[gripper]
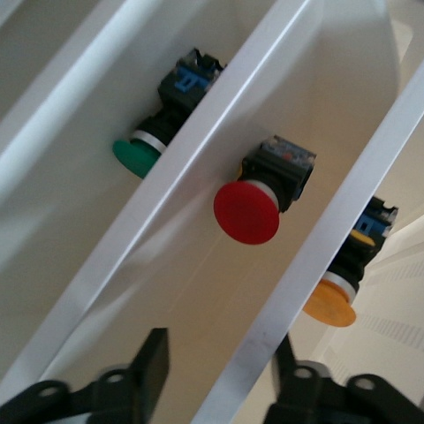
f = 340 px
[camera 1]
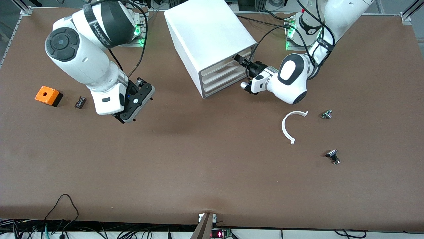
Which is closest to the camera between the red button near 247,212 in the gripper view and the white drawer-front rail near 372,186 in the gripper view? the white drawer-front rail
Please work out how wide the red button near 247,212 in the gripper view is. 39 millimetres
